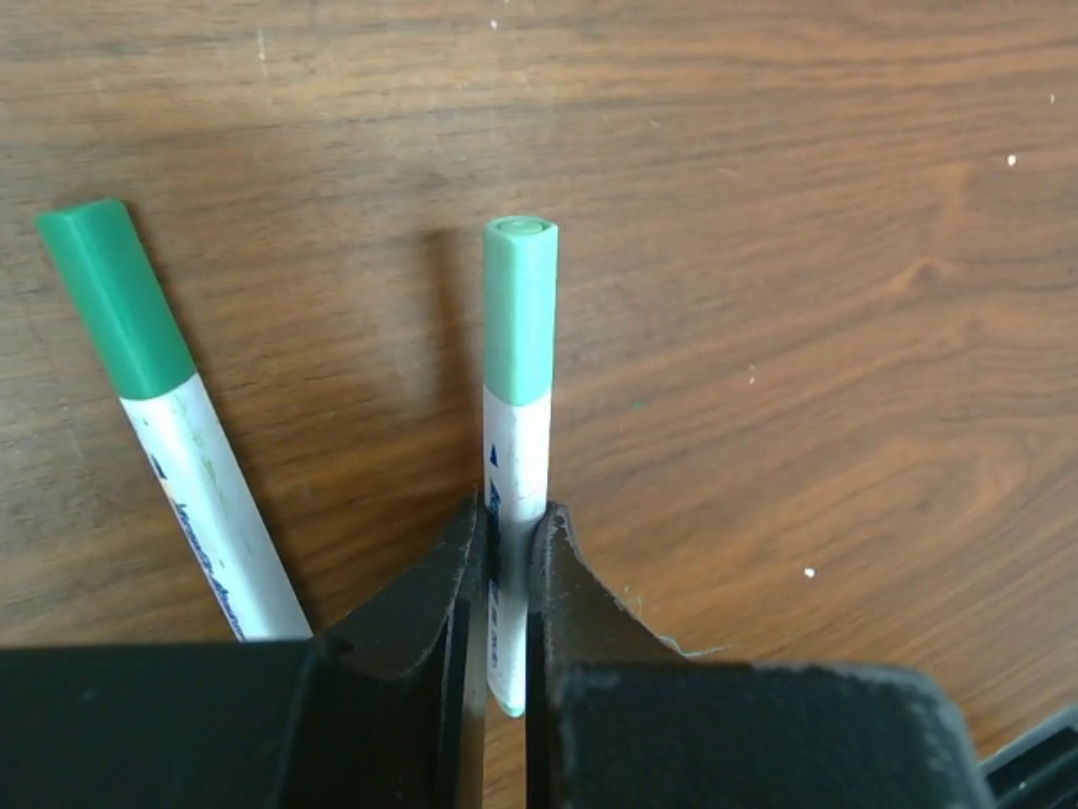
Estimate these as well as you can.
How far does the green cap seen at (91, 240) lie from the point of view of this shot? Roughly is fine. 98 mm.
What's the end-to-end length of the green cap seen at (91, 240)? Roughly is fine. 30 mm.
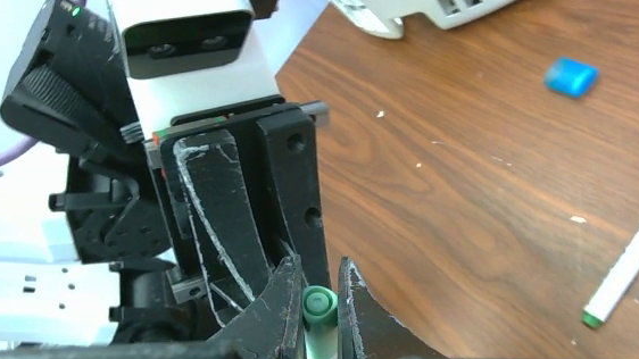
How far does the small green cap seen at (592, 322) lie from the point of view of this shot? Roughly is fine. 293 mm.
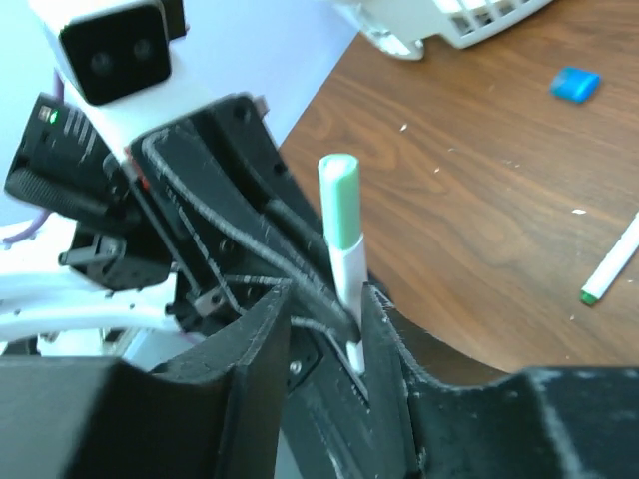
How far does the small green cap seen at (337, 169) lie from the point of view of this shot? Roughly is fine. 116 mm.
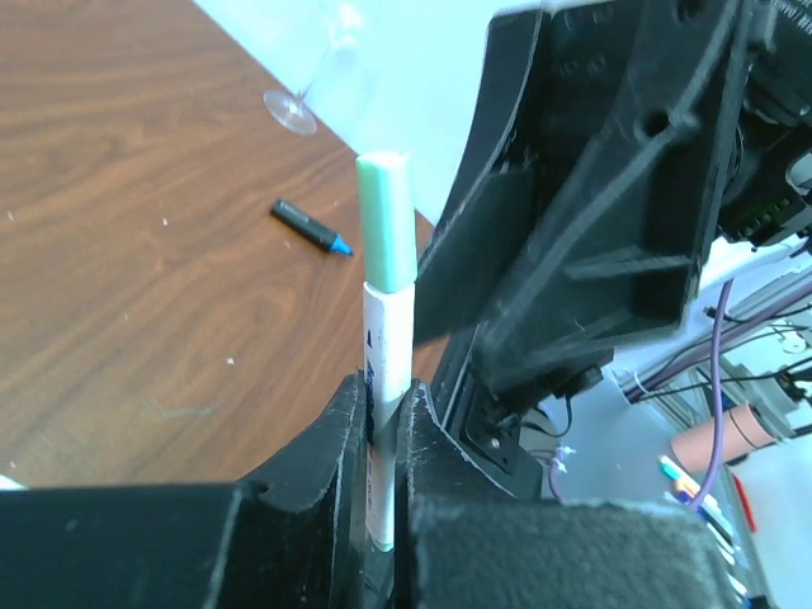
How far does the green cap lie from the point of view of this shot? Roughly is fine. 103 mm.
